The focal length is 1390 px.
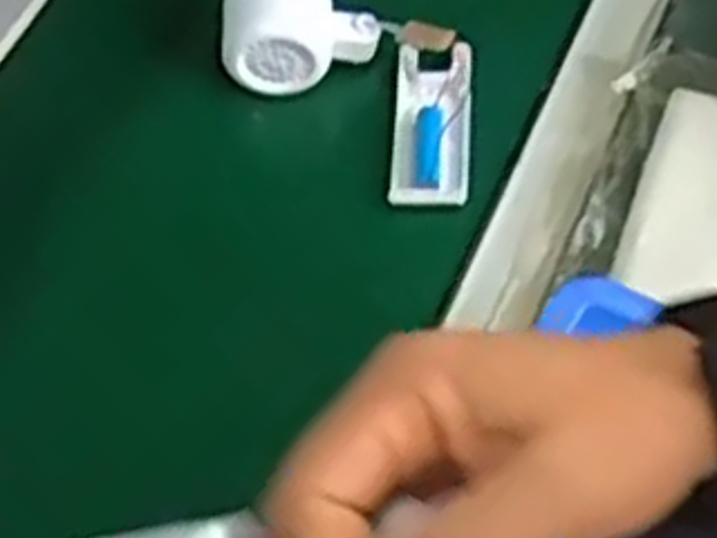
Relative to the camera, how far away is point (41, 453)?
83.1cm

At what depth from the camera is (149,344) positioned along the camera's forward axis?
2.666 feet

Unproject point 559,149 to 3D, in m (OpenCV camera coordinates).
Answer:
(0.104, -0.062, 0.718)

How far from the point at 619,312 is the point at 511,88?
261mm

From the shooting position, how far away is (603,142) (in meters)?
0.720

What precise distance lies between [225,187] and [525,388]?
0.473m

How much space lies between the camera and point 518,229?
699 millimetres

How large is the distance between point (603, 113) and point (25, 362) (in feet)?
1.208

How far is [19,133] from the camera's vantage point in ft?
2.640

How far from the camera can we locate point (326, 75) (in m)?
0.758

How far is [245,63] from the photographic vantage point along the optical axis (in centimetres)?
73.8

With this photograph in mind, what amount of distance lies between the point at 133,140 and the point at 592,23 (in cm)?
26.7

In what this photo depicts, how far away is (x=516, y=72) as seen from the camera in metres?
0.807

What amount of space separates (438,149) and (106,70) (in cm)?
20.4

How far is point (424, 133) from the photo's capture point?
2.372ft

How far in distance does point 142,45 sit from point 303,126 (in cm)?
10.5

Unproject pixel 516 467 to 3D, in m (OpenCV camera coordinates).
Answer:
(0.035, 0.044, 0.312)

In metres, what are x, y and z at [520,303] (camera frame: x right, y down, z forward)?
(0.081, 0.017, 0.694)

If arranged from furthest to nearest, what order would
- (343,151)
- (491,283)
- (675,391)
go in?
(343,151) → (491,283) → (675,391)

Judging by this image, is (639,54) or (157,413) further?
(157,413)

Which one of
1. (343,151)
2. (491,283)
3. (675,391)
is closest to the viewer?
(675,391)

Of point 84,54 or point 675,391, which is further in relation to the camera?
point 84,54

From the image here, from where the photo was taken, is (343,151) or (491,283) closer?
(491,283)
